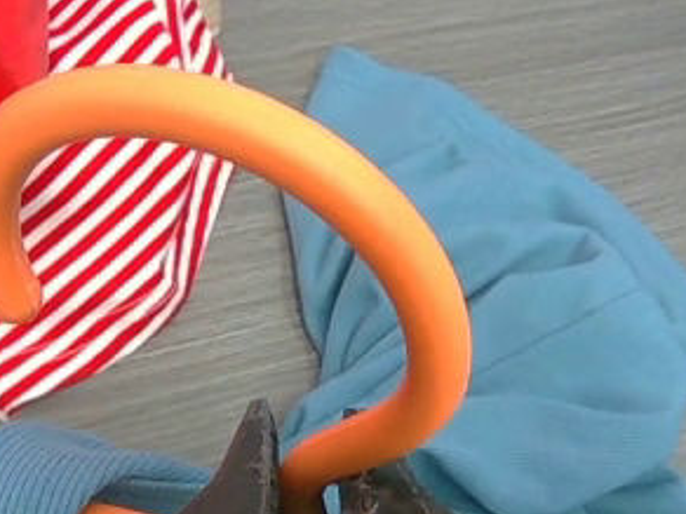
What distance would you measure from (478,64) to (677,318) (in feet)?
0.51

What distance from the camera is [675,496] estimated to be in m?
0.31

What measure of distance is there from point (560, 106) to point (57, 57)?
0.23 m

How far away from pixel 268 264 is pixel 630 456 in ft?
0.52

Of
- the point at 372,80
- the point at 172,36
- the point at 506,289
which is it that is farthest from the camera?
the point at 372,80

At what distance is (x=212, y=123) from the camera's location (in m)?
0.09

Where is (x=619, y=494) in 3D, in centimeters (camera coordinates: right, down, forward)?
(9.5, 8.1, 31.1)

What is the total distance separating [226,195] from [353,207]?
300 mm

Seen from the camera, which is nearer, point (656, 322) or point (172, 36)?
point (656, 322)

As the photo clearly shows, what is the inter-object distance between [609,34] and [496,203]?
0.486 ft

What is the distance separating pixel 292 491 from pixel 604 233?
0.29m

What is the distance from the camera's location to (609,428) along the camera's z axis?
0.31 metres

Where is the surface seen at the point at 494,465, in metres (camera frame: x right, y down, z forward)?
(0.050, 0.069, 0.300)

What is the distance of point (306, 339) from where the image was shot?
0.36 meters

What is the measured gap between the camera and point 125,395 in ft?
1.11

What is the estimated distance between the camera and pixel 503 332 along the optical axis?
0.33 m

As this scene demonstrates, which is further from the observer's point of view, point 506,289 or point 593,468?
point 506,289

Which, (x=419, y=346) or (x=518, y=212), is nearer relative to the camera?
(x=419, y=346)

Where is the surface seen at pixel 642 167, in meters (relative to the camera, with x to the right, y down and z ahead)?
(0.136, -0.040, 0.421)

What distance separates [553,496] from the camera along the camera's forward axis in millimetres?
300

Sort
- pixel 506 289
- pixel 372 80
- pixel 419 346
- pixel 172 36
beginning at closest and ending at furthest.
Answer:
pixel 419 346 → pixel 506 289 → pixel 172 36 → pixel 372 80

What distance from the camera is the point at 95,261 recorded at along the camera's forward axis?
33.7 centimetres

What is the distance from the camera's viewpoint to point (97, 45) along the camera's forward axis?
0.33 meters
